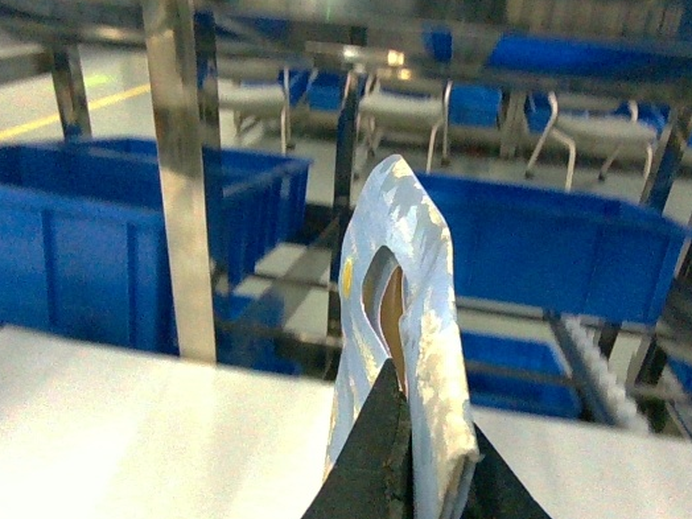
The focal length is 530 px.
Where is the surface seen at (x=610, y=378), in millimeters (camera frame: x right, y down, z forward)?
(339, 153, 666)

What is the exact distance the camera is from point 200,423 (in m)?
0.449

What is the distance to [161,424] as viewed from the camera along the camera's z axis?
446 millimetres

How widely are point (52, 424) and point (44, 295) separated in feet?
0.691

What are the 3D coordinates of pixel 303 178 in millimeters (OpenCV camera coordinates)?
(-91, -173, 1136)

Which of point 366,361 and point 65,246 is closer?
point 366,361

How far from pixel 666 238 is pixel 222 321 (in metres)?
0.700

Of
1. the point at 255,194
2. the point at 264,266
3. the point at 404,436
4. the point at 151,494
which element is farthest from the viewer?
the point at 264,266

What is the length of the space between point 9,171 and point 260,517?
836 millimetres

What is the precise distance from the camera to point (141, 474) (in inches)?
15.89

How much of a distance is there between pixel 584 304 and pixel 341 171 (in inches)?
22.18

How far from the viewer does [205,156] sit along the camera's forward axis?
0.423 m

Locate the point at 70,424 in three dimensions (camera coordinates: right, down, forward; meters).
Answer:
(-0.228, 0.137, 0.443)

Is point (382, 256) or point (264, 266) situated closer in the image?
point (382, 256)

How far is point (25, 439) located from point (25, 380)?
0.073 metres

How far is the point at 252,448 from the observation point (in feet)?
1.411

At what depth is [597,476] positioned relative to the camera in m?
0.423

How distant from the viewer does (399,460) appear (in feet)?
0.237

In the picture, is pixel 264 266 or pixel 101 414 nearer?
pixel 101 414

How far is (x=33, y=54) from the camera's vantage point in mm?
1159

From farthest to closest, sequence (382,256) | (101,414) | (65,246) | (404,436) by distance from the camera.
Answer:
(65,246), (101,414), (382,256), (404,436)

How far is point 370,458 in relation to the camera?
7.1 cm

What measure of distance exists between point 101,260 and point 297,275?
1.153 ft
